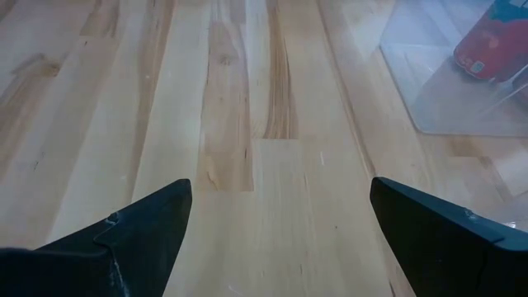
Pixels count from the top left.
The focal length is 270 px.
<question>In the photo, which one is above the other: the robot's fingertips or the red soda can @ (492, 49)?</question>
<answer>The red soda can @ (492, 49).</answer>
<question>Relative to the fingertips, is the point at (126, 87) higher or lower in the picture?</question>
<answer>Higher.</answer>
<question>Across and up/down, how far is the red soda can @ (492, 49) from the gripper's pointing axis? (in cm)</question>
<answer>Right: 24.1 cm, up: 5.5 cm.</answer>
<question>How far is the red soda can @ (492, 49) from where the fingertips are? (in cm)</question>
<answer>Around 32.7 cm.</answer>
